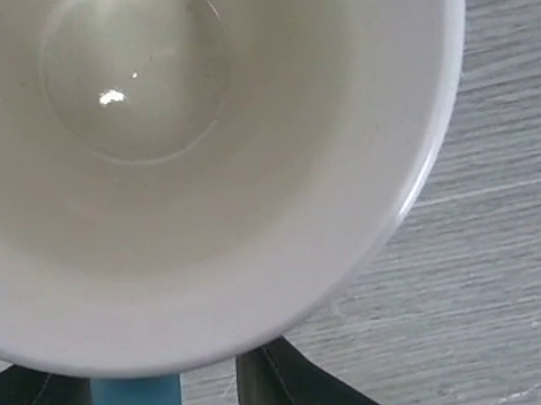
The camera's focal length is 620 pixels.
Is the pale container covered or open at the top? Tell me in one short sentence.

It is open at the top, so you can see down into it.

Need depth of the spot at (x=466, y=338) from the camera. Roughly is fine. Tell me briefly.

Approximately 21 cm.

Please tell me the depth of the spot at (x=103, y=297) as seen from the camera. Roughly is fine. Tell me briefly.

9 cm.

At what distance from the camera does the spot at (x=492, y=265) appear? Roughly is fine. Tell me briefly.

Around 21 cm.

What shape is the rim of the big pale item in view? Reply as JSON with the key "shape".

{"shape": "round"}

In terms of distance to the camera, which is greater: the spot at (x=330, y=267) or the spot at (x=103, y=104)? Tell me briefly.

The spot at (x=103, y=104), it's more distant.

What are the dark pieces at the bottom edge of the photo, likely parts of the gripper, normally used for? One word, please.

Gripping

